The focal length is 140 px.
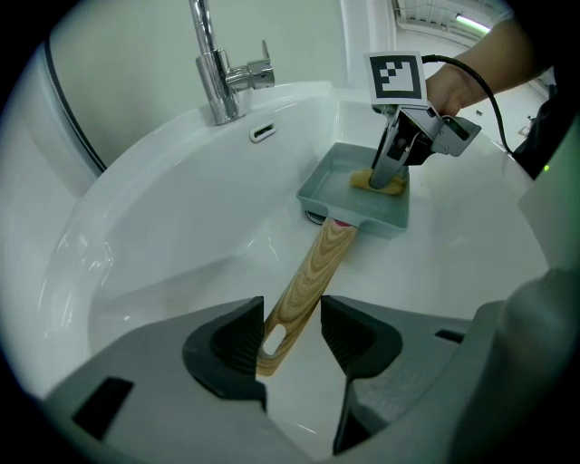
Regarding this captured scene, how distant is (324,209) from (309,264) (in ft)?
0.307

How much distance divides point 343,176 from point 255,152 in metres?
0.180

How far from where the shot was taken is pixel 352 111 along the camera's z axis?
0.273 metres

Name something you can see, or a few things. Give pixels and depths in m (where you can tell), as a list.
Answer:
- pan (381,221)
- chrome faucet (213,63)
- white sink (180,207): 0.115 m

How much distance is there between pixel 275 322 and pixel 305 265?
5.3 centimetres

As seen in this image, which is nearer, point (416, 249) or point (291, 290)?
point (291, 290)

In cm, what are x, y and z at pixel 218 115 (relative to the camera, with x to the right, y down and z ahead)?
(-10.4, -16.7, 14.8)

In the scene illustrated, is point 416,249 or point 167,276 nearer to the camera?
point 167,276

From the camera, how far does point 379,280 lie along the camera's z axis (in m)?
0.155

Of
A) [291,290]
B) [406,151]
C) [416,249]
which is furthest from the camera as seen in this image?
[416,249]

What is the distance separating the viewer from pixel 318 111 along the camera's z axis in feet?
0.779

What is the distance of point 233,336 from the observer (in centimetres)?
5.3

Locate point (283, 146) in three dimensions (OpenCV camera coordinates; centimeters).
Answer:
(-1.3, -13.7, 19.9)

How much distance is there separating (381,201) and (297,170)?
0.163 m

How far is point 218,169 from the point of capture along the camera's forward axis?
0.137 meters

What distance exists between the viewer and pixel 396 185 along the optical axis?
18.8cm

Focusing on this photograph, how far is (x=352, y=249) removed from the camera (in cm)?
18.2

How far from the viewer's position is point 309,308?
9.7 centimetres
